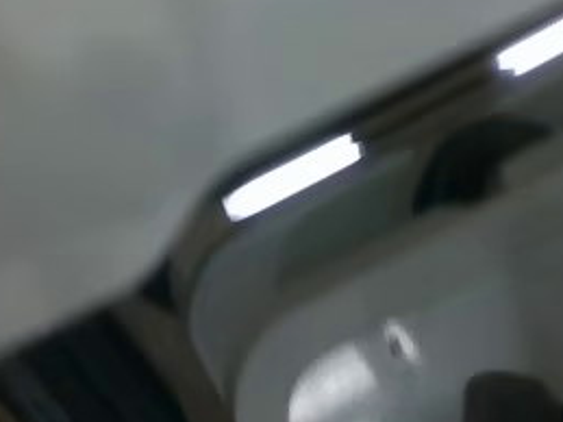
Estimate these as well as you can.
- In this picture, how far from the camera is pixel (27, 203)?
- 46.1 cm
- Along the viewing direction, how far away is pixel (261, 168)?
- 47.6 cm
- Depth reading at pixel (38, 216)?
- 46.3 cm
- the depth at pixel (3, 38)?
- 44.6 cm
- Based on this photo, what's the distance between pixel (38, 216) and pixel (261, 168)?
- 8.0 cm
